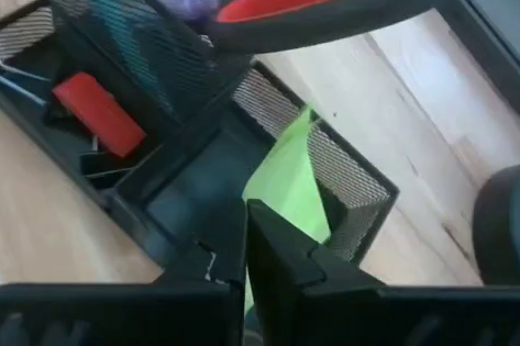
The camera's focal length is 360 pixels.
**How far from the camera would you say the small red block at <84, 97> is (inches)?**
7.5

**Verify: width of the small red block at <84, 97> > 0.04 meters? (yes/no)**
No.

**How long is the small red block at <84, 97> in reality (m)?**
0.051

